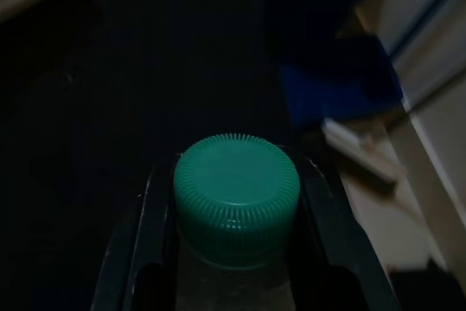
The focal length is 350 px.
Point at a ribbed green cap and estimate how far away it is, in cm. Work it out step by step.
Position in the image: (236, 184)
Endpoints: (176, 201), (297, 201)
Size in the image = 297 - 176 = 121 px
Actual size ≈ 2.5 cm
Distance from the camera = focal length · actual size / size in the image = 350 · 2.5 / 121 = 7.2 cm
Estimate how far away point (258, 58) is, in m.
1.021
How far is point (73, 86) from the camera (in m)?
0.919
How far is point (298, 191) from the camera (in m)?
0.074
